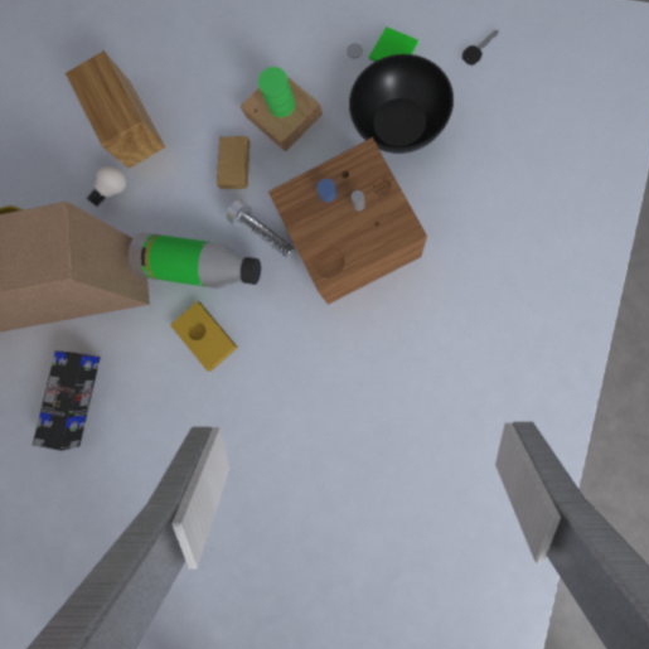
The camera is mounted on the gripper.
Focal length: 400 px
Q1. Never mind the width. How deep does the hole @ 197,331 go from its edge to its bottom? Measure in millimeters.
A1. 8 mm

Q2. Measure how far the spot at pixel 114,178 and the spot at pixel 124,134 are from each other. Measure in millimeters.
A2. 53 mm

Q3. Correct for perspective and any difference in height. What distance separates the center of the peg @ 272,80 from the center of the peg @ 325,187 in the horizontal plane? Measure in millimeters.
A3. 153 mm

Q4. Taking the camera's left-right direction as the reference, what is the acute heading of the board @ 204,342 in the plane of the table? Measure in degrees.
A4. 49°

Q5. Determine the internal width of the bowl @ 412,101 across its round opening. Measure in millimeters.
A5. 111 mm

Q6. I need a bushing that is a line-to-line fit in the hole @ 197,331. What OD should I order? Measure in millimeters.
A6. 21 mm

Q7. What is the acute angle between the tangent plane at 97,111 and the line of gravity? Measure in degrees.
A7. 90°

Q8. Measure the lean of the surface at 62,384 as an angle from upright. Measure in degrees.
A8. 90°

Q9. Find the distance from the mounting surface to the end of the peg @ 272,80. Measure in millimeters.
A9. 40 mm

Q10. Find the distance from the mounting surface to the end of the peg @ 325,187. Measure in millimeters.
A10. 12 mm

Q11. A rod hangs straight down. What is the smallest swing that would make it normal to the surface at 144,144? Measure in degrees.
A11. 90°

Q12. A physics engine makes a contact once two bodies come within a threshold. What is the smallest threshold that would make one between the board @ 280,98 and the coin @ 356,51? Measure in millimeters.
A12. 78 mm

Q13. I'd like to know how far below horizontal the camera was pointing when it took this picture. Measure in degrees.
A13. 78°

